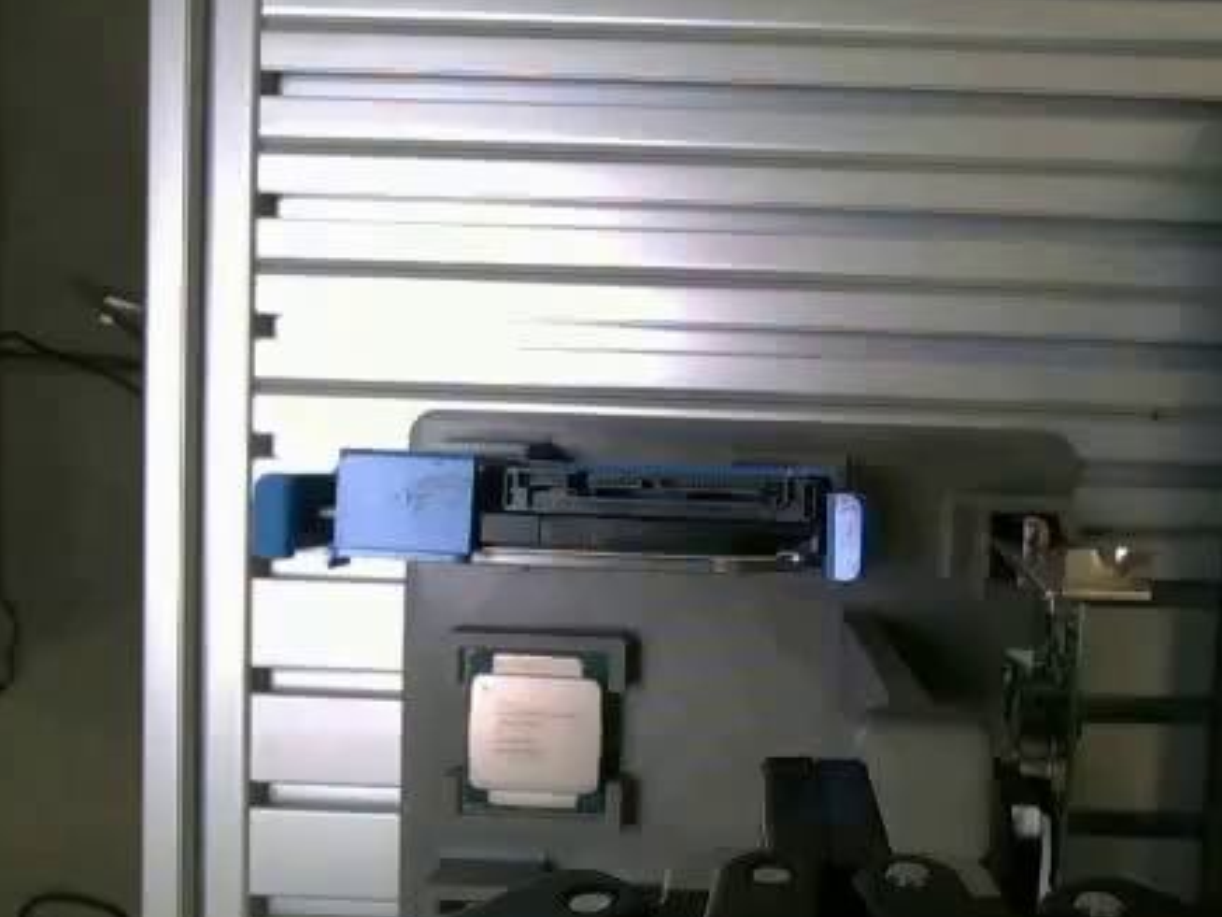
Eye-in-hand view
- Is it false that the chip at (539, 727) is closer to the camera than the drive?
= yes
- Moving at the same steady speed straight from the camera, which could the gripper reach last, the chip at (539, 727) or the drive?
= the chip
